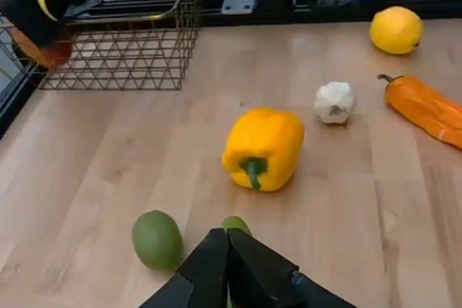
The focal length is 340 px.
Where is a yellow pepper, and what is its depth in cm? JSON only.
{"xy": [261, 155], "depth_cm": 32.0}
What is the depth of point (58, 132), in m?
0.476
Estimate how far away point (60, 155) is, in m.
0.448
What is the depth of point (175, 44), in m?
0.554
